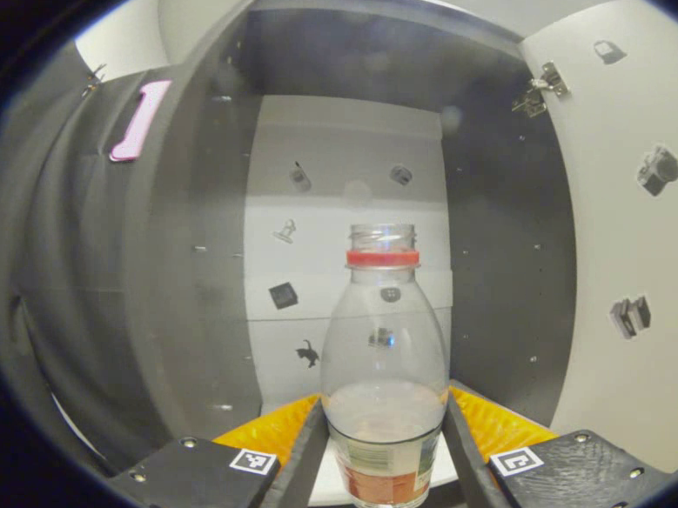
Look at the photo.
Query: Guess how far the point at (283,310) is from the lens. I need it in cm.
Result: 44.1
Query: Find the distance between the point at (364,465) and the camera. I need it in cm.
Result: 9.8
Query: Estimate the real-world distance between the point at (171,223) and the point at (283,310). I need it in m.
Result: 0.305
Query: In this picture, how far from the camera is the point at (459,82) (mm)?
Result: 345
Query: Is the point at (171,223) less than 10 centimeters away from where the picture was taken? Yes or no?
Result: no
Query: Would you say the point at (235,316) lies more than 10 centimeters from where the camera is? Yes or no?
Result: yes
